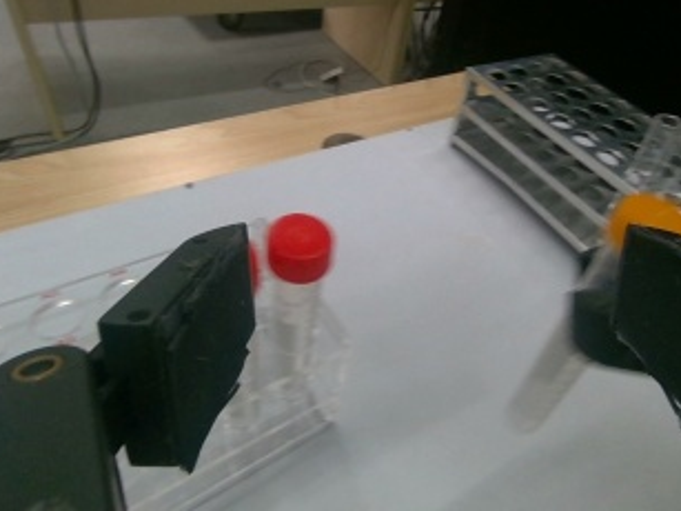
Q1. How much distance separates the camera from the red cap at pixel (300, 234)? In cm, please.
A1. 14.7

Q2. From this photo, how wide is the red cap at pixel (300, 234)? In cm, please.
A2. 1.8

